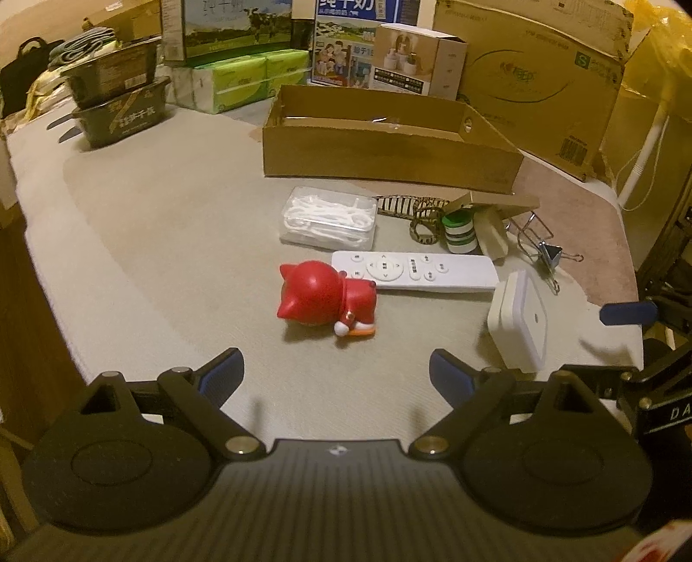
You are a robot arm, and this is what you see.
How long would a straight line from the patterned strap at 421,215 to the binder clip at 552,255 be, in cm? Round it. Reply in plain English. The actual distance between the patterned strap at 421,215 and the binder clip at 552,255 is close to 14 centimetres.
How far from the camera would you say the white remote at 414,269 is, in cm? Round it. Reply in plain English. The z-distance from the camera to the white remote at 414,269 is 26 centimetres.
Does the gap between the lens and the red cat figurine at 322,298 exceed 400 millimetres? No.
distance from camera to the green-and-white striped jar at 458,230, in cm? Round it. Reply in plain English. In camera coordinates, the green-and-white striped jar at 458,230 has a depth of 28 centimetres.
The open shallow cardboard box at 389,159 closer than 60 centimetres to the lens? Yes.
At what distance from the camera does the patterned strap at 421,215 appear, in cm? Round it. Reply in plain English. Looking through the camera, the patterned strap at 421,215 is about 31 centimetres away.
